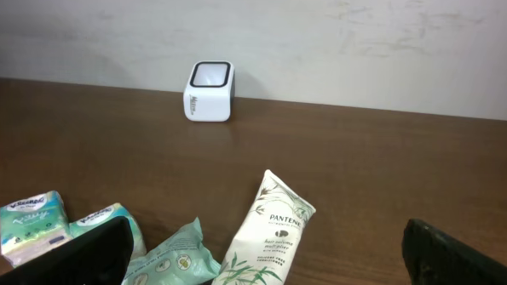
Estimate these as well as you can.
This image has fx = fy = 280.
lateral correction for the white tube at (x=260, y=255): 0.2 inches left.
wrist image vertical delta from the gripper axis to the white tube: 5.1 inches down.
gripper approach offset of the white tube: 4.0 inches.
